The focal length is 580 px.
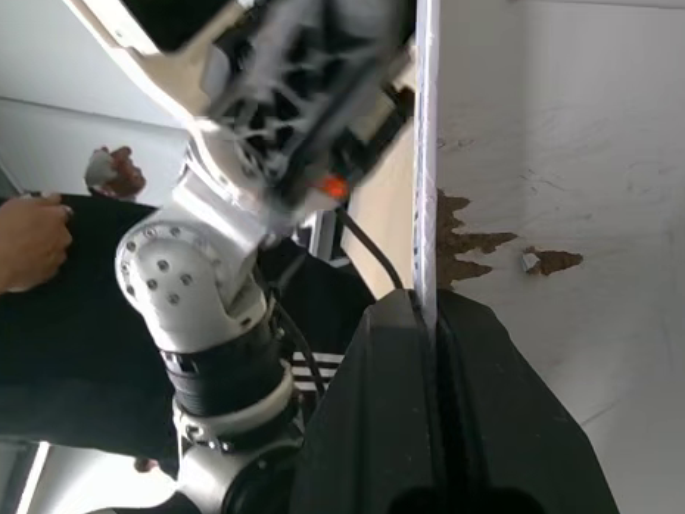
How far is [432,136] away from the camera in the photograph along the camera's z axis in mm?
97

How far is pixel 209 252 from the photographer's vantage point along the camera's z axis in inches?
10.11

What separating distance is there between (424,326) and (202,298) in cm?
19.6

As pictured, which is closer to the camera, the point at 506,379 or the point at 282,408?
the point at 506,379

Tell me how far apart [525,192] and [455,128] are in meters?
0.018

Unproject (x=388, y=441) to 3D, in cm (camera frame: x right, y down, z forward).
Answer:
(0.5, 2.0, 6.2)

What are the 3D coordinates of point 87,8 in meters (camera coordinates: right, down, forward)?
(-0.076, -0.074, 0.175)

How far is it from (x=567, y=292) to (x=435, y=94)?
4.6cm

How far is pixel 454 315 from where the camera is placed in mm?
81

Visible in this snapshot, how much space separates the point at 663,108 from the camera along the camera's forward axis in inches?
4.41

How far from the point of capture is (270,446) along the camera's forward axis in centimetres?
29.8

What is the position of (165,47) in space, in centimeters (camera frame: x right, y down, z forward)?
(-5.3, -6.2, 17.5)

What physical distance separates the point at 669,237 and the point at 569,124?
0.100 feet

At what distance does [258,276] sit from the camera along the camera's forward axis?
0.955ft

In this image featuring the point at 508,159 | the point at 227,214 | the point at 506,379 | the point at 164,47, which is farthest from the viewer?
the point at 227,214

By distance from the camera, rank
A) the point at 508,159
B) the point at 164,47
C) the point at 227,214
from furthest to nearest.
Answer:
the point at 227,214
the point at 164,47
the point at 508,159

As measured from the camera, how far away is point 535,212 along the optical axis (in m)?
0.110

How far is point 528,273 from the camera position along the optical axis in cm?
11.1

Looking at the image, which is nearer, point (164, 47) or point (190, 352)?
point (164, 47)

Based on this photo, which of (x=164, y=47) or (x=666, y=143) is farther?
(x=164, y=47)

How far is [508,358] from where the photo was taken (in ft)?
0.236

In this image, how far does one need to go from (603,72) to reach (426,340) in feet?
0.227
